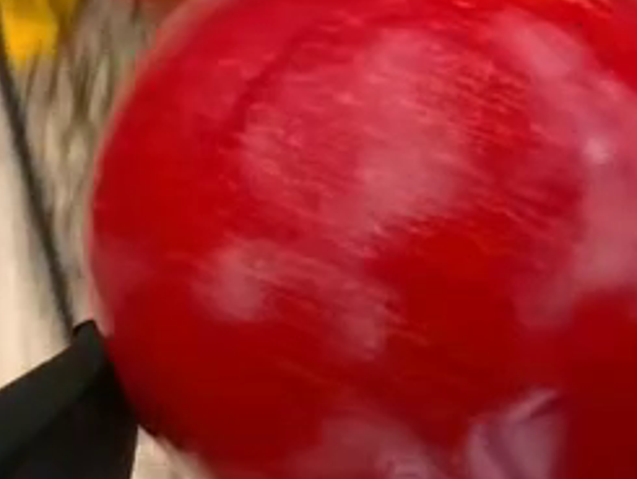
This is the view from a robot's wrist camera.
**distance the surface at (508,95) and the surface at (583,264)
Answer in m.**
approx. 0.017 m

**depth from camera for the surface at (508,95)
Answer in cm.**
approx. 7.5 cm

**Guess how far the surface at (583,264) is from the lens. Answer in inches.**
approx. 3.0 in

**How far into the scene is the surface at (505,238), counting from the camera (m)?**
approx. 0.076 m

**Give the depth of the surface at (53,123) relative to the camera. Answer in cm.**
approx. 38.5 cm

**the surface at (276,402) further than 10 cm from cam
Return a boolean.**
false

